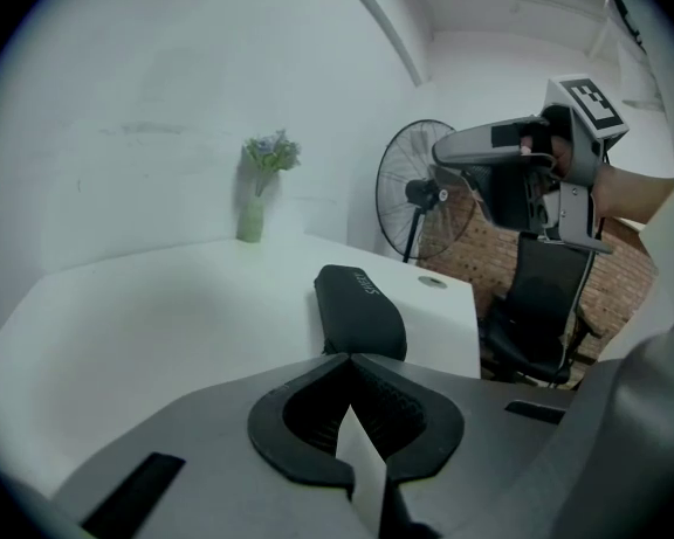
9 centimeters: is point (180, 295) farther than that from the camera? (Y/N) Y
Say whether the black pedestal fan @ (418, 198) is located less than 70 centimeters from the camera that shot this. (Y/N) N
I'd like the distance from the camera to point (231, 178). Somewhere near 41.5 centimeters.
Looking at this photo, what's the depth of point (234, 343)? Depth: 15.5 centimeters.
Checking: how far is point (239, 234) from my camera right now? Its depth is about 47.6 centimeters.
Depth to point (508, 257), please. Somewhere near 121.8 centimeters.
